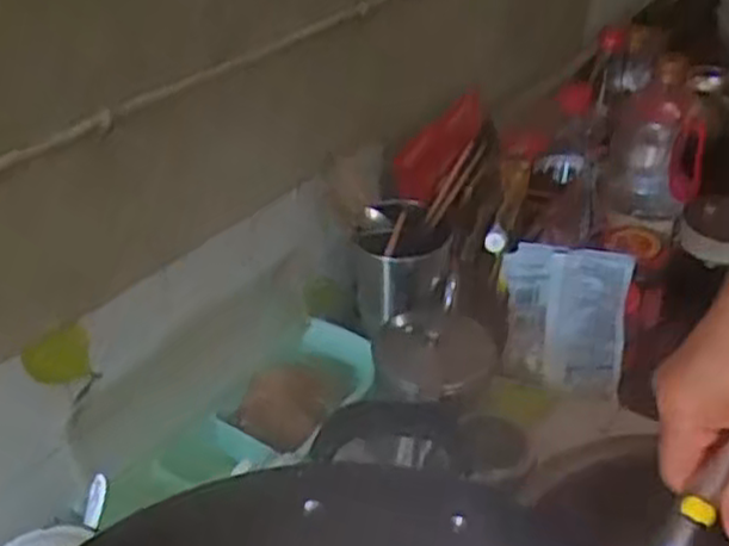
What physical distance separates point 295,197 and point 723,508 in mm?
454

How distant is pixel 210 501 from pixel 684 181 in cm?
67.7

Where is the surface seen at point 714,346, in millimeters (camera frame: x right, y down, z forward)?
(168, 35, 417)

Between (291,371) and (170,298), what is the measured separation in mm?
148

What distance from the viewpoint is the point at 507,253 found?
83.3 cm

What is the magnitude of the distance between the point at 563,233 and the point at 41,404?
1.891ft

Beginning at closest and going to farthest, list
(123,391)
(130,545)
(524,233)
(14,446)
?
(130,545) → (14,446) → (123,391) → (524,233)

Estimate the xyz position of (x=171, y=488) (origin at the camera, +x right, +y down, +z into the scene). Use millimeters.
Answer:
(-164, 183, 759)

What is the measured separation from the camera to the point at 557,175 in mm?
1111

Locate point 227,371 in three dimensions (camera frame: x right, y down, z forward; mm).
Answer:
(-121, 87, 789)

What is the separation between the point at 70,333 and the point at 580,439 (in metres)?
0.473

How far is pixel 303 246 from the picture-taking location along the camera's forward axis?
2.602ft

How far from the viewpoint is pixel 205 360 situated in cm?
76.5

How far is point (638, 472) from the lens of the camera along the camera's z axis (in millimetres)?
687

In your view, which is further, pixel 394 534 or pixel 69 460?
pixel 69 460

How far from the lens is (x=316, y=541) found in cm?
53.2

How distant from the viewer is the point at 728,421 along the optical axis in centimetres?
41.8

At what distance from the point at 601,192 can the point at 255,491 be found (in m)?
0.613

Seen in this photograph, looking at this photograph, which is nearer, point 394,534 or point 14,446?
point 394,534

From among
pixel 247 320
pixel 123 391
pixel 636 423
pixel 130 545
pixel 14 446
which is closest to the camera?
pixel 130 545

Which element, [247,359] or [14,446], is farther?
[247,359]

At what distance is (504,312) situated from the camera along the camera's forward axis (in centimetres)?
82.4

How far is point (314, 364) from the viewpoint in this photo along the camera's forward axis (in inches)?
32.26
